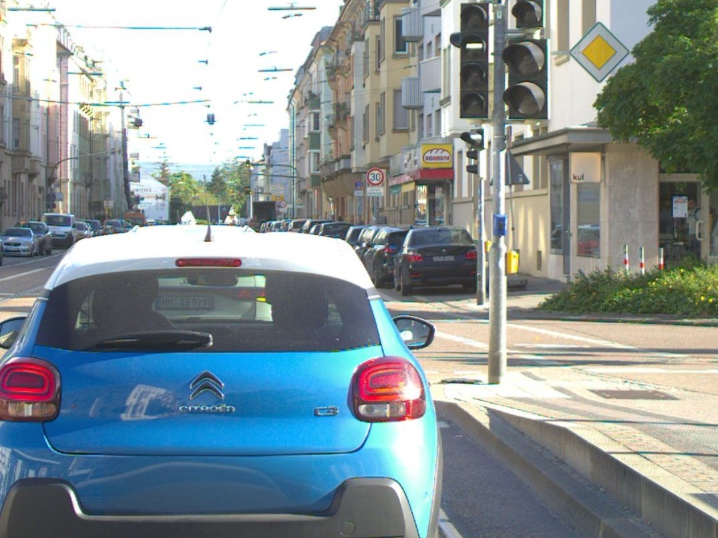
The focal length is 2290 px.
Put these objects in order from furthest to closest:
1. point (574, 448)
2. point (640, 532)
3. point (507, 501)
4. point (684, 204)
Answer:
point (684, 204), point (574, 448), point (507, 501), point (640, 532)

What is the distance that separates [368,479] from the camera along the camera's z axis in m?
7.74

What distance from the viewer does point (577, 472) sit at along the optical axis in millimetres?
12671

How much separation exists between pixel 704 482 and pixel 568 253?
45.3m

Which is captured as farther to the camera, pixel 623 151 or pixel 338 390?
pixel 623 151

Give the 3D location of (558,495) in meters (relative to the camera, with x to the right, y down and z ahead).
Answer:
(1.08, 1.22, 12.49)

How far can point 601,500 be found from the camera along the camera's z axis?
11301 mm

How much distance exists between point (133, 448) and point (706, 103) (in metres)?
30.2

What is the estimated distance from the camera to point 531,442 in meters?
14.4

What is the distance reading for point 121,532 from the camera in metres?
7.64

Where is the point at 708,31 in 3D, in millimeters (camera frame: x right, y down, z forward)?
(5911, -4007, 39002)

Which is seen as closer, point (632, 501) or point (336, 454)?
point (336, 454)

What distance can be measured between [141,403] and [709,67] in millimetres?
30071

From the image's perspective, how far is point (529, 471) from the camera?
13.7 metres

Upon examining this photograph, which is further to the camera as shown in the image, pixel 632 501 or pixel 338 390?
pixel 632 501

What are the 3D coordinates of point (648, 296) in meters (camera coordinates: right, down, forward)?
(4.81, 0.45, 38.39)

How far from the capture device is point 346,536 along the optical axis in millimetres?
7679

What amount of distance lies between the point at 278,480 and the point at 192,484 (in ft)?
0.98

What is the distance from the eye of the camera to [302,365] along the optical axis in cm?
782

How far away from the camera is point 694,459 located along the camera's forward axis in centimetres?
1161

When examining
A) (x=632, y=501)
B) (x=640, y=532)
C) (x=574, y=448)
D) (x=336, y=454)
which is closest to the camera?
(x=336, y=454)

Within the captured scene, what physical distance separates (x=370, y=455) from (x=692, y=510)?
256cm

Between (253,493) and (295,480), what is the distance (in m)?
0.16
